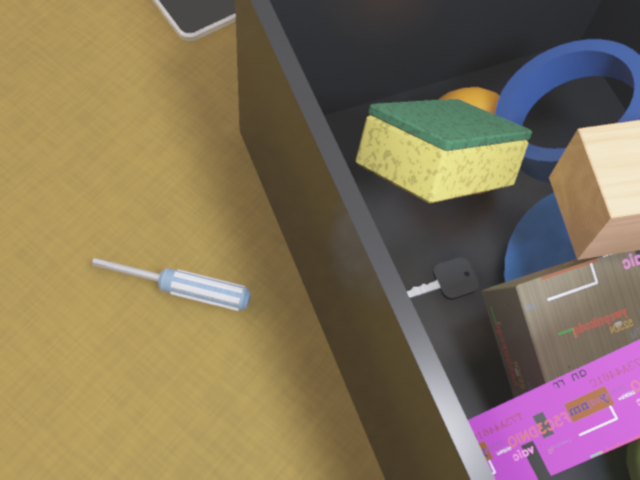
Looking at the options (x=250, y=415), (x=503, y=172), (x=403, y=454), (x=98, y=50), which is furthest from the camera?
(x=98, y=50)

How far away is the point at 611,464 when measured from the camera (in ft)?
1.71

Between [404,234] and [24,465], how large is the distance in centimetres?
29.0

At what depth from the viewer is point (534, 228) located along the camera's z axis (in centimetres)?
57.5

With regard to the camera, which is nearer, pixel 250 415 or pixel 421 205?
pixel 250 415

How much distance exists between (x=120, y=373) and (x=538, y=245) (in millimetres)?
296

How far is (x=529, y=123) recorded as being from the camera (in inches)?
24.94

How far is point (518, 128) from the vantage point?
1.600 feet

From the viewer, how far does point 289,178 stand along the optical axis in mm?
501

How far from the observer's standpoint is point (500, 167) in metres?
0.48

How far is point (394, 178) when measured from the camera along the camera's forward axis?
456 millimetres

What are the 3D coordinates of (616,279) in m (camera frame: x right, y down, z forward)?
(0.171, 0.023, 0.474)

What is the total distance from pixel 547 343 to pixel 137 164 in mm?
316

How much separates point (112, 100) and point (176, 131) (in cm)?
5.6

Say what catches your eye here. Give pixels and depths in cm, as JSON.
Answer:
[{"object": "sponge", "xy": [441, 148], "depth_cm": 43.2}]

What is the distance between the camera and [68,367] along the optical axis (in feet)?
1.73

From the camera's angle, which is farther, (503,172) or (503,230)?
(503,230)

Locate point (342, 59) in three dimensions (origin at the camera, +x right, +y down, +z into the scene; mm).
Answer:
(16, -125, 569)
